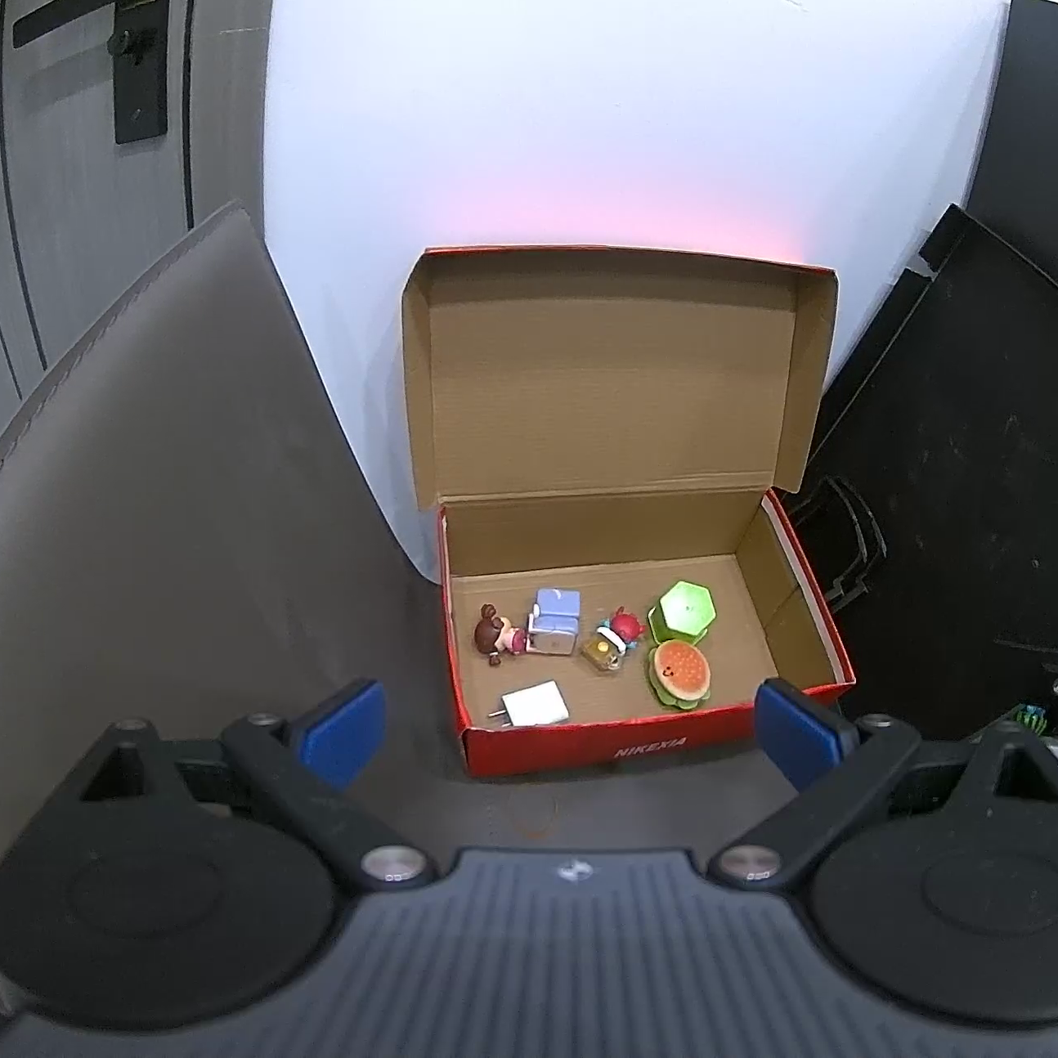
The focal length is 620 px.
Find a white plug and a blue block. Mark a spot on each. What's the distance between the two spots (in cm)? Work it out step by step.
White plug: pixel (533, 702), depth ≈ 49.1 cm
Blue block: pixel (555, 620), depth ≈ 52.0 cm
Offset across the image ≈ 6.6 cm
Depth offset = 52.0 - 49.1 = 2.9 cm
Straight-line distance = √(offset across the image² + depth offset²) = √(6.6² + 2.9²) = 7.2 cm
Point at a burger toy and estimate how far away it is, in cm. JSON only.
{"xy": [679, 671], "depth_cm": 51.6}
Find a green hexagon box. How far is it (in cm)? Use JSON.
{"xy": [681, 609], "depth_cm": 53.0}
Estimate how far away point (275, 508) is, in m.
0.295
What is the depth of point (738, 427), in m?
0.508
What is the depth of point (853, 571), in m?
0.544
